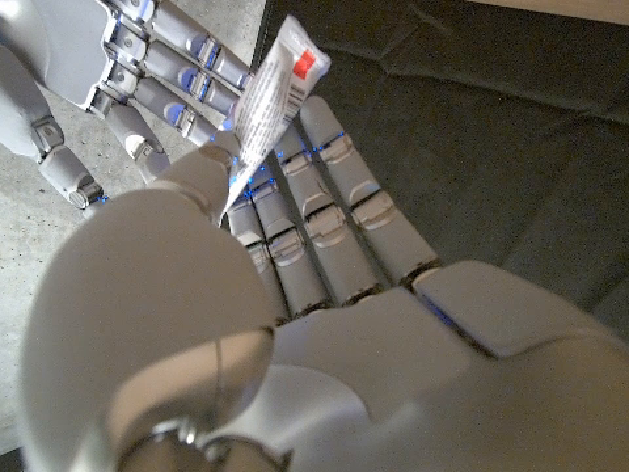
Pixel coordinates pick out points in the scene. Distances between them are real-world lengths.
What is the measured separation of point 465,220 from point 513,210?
0.181 ft

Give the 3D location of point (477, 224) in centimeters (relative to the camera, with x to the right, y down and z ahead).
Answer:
(22.7, -1.4, 45.0)

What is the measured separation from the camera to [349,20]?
58.0 centimetres

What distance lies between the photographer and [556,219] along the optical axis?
0.398m

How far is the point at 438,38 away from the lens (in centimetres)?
48.0

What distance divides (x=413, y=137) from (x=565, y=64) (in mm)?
180

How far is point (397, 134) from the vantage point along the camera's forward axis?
524 mm

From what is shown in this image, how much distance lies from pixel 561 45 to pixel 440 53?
0.457 ft

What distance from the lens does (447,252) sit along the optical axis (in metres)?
0.477

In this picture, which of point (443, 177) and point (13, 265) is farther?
point (13, 265)

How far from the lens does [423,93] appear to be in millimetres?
495

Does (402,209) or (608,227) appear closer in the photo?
(608,227)

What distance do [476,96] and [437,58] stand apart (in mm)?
86

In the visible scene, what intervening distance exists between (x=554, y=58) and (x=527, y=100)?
0.045 meters

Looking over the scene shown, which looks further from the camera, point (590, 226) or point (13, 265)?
point (13, 265)

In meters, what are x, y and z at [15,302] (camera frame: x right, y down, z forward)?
(-0.779, 0.158, 0.658)

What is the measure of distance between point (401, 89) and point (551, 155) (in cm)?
22.9

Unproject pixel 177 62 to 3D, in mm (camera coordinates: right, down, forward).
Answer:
(-88, -102, 179)

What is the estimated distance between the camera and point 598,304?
1.235 feet

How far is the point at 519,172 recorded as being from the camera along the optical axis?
0.420 metres

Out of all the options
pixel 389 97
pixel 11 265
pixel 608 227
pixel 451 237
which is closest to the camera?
pixel 608 227

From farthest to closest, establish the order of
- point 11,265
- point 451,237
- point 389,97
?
1. point 11,265
2. point 389,97
3. point 451,237

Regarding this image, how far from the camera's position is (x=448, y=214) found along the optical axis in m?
0.475
